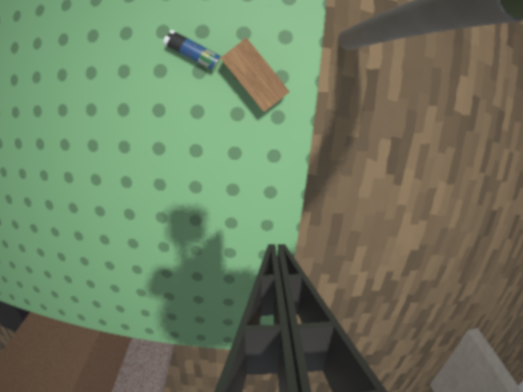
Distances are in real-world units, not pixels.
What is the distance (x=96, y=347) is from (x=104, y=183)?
42.27 inches

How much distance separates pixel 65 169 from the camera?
0.380 m

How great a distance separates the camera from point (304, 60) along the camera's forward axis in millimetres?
335

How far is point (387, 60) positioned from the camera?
1.138 meters

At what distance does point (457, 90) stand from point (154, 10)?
1444 millimetres

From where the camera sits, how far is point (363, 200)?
1.396 meters

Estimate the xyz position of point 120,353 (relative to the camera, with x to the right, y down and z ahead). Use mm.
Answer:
(-744, 838, 1314)

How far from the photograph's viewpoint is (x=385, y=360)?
194.3 cm

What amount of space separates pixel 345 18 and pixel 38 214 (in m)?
1.258

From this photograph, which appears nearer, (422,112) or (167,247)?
(167,247)

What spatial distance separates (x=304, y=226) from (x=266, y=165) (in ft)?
3.568

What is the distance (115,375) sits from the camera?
1.210 meters

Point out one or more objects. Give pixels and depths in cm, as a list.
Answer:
- battery [191, 50]: 30.8 cm
- block [255, 73]: 31.0 cm

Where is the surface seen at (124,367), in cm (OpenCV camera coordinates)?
(-72.7, 92.2, 129.8)

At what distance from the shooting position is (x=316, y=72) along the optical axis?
341mm

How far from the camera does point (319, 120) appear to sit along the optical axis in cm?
124.2

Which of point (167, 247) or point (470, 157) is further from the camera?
point (470, 157)
